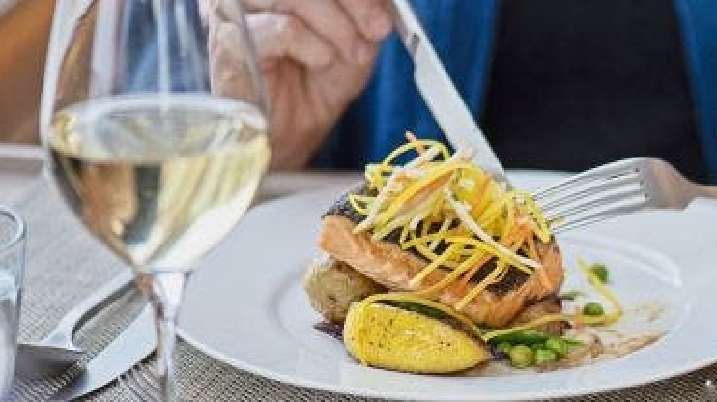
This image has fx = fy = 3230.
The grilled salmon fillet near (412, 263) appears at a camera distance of 133.0 cm.
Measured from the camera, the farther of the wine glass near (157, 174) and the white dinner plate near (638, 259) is the white dinner plate.
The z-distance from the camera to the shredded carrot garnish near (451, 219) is 134.4 cm.
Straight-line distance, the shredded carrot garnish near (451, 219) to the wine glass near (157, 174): 19.4 cm.
